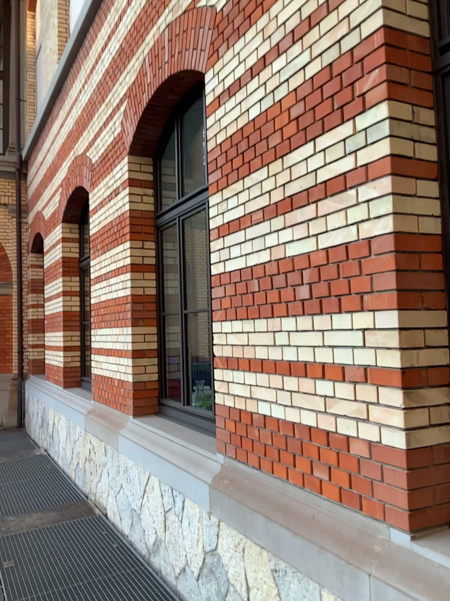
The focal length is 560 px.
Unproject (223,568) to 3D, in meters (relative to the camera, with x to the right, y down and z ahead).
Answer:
(-0.01, 1.44, 3.03)

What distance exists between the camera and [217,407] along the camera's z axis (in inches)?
130

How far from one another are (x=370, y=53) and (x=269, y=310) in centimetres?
123

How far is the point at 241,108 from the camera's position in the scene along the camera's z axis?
9.97 ft

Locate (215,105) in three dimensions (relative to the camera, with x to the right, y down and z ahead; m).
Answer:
(-0.06, -1.18, 3.36)

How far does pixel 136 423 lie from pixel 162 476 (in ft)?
2.52

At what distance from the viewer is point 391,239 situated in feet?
6.78

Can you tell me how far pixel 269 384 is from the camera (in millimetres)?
2769

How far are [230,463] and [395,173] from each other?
5.94ft

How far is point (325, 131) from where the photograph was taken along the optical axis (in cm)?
238

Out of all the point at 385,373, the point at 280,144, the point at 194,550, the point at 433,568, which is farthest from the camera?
the point at 194,550

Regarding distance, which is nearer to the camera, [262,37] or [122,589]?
[262,37]

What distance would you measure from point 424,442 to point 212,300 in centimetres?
163

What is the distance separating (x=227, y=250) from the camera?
10.4 ft

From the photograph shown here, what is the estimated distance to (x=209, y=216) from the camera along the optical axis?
339 centimetres

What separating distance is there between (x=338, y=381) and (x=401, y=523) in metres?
0.57

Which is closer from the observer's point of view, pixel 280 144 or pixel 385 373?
pixel 385 373

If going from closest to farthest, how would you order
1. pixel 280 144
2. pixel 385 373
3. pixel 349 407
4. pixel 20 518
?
pixel 385 373 < pixel 349 407 < pixel 280 144 < pixel 20 518

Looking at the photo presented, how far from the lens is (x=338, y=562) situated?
2156 mm

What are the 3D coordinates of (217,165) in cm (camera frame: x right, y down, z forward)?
(-4, -80, 330)

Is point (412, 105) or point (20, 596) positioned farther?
point (20, 596)

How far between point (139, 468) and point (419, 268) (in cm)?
300

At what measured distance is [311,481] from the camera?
2487 mm
